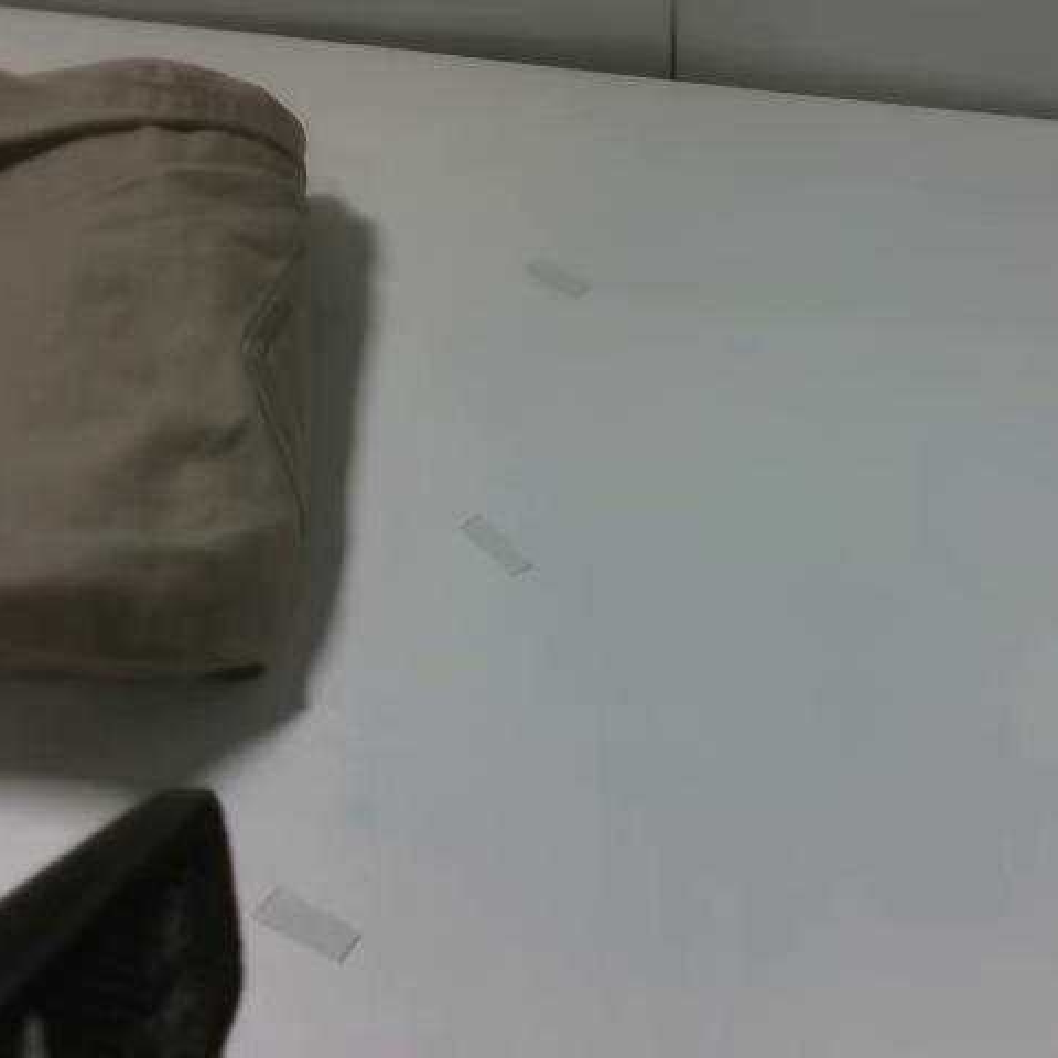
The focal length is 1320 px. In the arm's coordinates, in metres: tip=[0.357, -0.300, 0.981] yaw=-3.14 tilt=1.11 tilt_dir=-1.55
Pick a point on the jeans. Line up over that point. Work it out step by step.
Jeans: at (137, 375)
Spot straight below the gripper: below the image
Gap right in the image: about -0.181 m
Gap up in the image: about 0.254 m
Image right, in the arm's axes = (cos(yaw), sin(yaw)) = (cos(-3.14), sin(-3.14)) = (-1.000, -0.002)
Image up, in the arm's axes = (-sin(yaw), cos(yaw)) = (0.002, -1.000)
Move = gap right * image right + gap up * image up = -0.181 * (-1.000, -0.002) + 0.254 * (0.002, -1.000) = (0.182, -0.254) m
Goal = tip + move = (0.357, -0.300) + (0.182, -0.254) = (0.539, -0.554) m
Distance to move = sqrt(0.182^2 + (-0.254)^2) = 0.312 m
Lined up already (within 0.02 m)? 0.312 >= 0.02, so no
